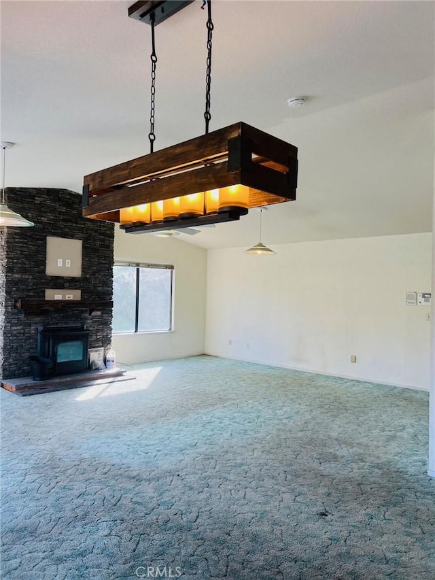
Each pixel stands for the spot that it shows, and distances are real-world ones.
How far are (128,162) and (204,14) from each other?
3.02 ft

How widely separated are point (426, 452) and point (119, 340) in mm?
5526

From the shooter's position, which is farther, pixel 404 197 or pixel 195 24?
pixel 404 197

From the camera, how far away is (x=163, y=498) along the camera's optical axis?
2.98 meters

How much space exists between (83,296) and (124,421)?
2.86m

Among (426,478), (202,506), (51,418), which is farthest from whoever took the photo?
(51,418)

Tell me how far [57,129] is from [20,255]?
3046 millimetres

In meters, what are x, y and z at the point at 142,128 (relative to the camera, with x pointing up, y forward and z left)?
(1.41, 3.66, 0.66)

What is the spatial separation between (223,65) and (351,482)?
10.3ft

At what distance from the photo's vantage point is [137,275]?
8.29 meters

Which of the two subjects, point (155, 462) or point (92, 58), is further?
point (155, 462)

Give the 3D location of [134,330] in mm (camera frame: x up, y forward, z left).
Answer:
(-804, 8273, 1642)

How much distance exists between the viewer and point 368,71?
2605 millimetres

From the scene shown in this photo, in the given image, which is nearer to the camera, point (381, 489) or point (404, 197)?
point (381, 489)

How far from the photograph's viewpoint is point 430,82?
2.79 metres

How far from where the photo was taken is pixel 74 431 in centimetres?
431

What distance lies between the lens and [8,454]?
369 centimetres

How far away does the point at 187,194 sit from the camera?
153 cm

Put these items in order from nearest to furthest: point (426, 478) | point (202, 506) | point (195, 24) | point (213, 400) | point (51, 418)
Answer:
point (195, 24)
point (202, 506)
point (426, 478)
point (51, 418)
point (213, 400)

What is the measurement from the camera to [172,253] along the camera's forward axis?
8859mm

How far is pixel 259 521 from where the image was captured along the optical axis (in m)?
2.72

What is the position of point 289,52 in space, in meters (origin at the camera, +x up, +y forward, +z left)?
(1.35, 2.38, -0.41)

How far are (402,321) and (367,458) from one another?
3.46m
